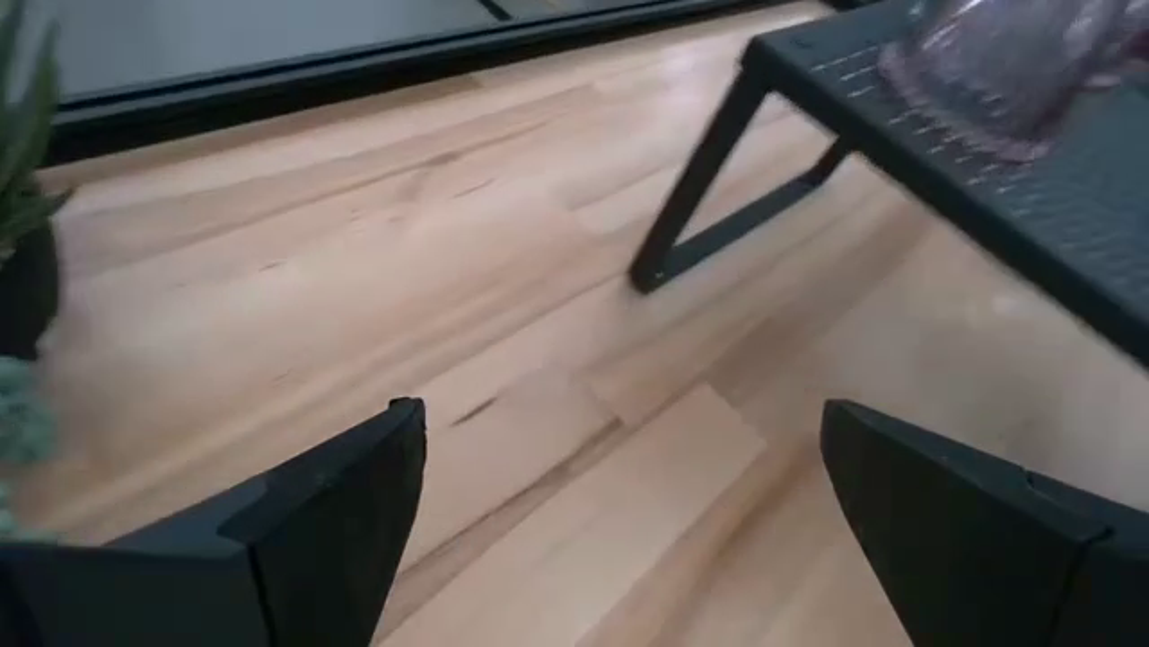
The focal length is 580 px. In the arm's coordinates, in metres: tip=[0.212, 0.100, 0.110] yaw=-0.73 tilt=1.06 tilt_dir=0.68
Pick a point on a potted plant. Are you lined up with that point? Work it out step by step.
Potted plant: pixel (29, 270)
Spot straight below the gripper: (512, 603)
Error right in the image ~ -0.163 m
Error up in the image ~ 0.070 m
Image right, in the arm's axes = (cos(yaw), sin(yaw)) = (cos(-0.73), sin(-0.73)) = (0.745, -0.667)
Image up, in the arm's axes = (-sin(yaw), cos(yaw)) = (0.667, 0.745)
Move = error right * image right + error up * image up = -0.163 * (0.745, -0.667) + 0.070 * (0.667, 0.745) = (-0.075, 0.161) m
Goal = tip + move = (0.212, 0.100) + (-0.075, 0.161) = (0.137, 0.261) m
Length of the move = sqrt((-0.075)**2 + 0.161**2) = 0.178 m
Lined up (within 0.02 m)? 0.178 >= 0.02, so no
